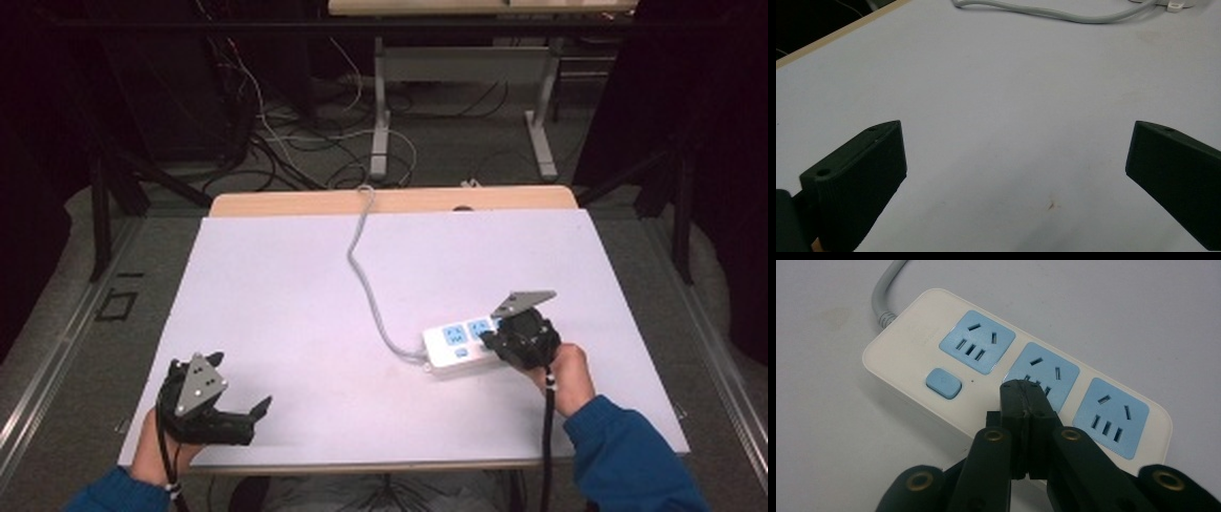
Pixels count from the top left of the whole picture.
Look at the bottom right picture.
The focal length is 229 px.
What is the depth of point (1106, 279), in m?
0.205
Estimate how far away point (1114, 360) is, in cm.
17.0
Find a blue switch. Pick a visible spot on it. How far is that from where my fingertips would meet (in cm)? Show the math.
Where the fingertips would meet: pixel (1016, 398), depth: about 11.2 cm
Blue switch: pixel (944, 384), depth: about 12.0 cm
Forward = object depth - fingertip depth = 12.0 - 11.2 = 0.8 cm
Right of the fingertips: about -3.7 cm
Down from the fingertips: about -0.7 cm
Distance = sqrt(forward^2 + right^2 + down^2) = sqrt(0.8^2 + (-3.7)^2 + (-0.7)^2) = 3.8 cm
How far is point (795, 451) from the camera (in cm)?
13.0
